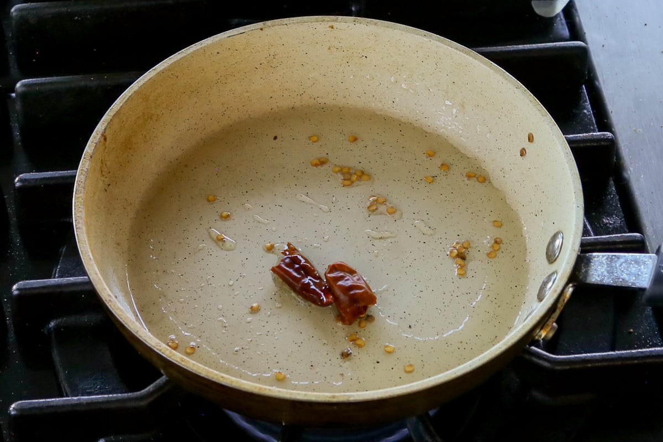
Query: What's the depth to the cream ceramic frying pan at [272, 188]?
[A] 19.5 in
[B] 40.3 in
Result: A
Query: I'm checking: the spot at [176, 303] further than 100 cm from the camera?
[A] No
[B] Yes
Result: A
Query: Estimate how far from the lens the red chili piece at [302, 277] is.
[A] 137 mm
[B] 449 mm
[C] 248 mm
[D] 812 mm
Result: B
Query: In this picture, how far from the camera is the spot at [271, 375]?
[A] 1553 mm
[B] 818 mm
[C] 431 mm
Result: C
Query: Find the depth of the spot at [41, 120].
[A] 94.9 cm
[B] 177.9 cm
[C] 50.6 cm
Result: C
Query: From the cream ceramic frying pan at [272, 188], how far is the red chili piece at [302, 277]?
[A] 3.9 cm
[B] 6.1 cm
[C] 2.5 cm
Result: B
